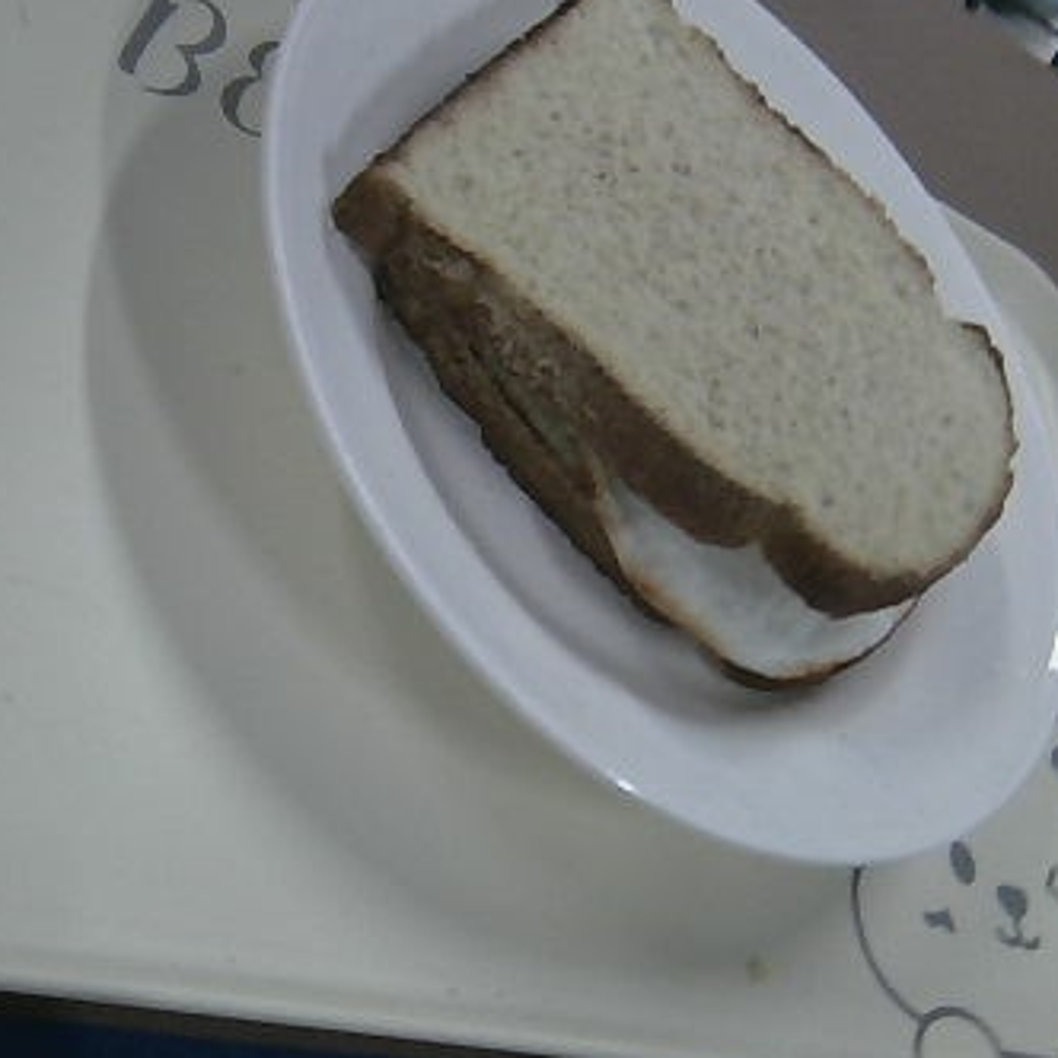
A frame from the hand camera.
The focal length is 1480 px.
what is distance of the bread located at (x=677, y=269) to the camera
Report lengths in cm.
The depth is 28.3 centimeters.
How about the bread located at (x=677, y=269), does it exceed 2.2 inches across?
yes
